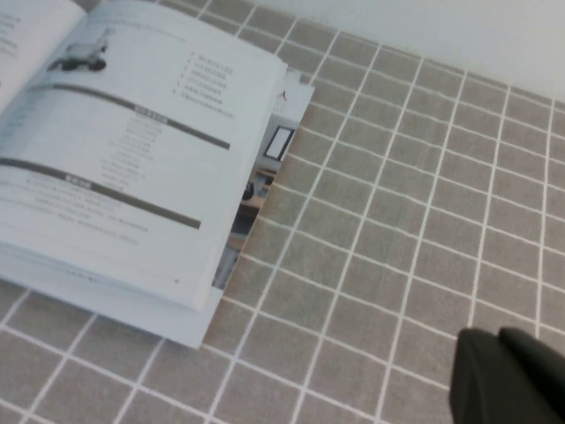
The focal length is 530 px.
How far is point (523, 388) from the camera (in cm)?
9.0
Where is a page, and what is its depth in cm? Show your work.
Pixel: (130, 146)
Edge pixels: (18, 102), (245, 181)
Size in pixels = sqrt((245 - 18)**2 + (181 - 102)**2) = 240 px
True size ~ 19.4 cm
Distance = focal length * true size / size in pixels = 530 * 19.4 / 240 = 42.8 cm
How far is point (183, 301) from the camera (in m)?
0.354
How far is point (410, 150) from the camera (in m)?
0.496
